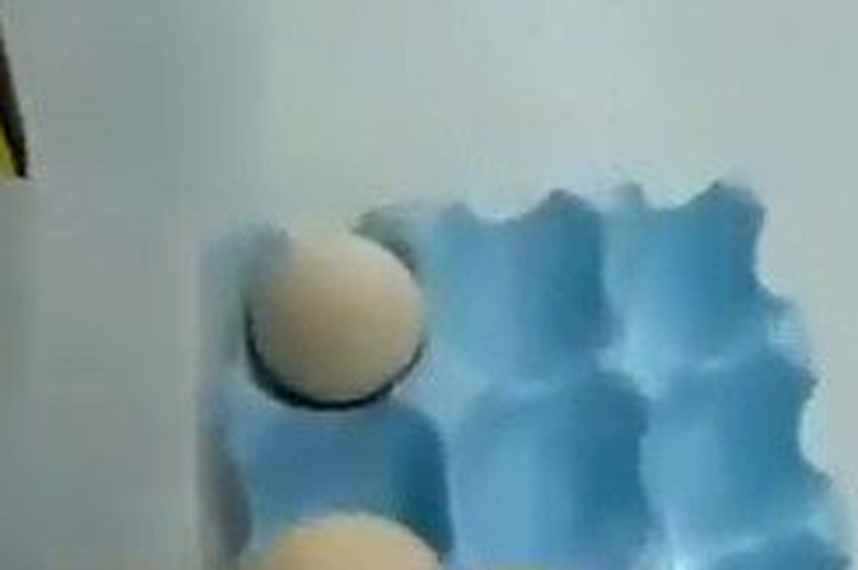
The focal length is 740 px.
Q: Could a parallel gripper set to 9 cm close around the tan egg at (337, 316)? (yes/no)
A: yes
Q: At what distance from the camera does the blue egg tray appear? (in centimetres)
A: 16.0 cm
